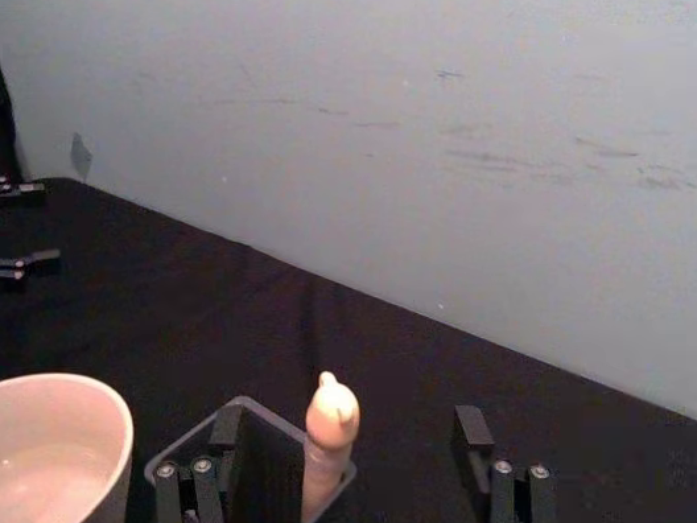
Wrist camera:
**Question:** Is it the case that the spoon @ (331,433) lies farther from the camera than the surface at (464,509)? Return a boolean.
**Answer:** false

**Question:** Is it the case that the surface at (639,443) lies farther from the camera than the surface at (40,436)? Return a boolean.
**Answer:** true

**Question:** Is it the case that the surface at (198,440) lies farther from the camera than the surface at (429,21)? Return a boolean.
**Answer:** false

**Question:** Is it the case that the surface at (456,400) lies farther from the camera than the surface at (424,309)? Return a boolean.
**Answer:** false

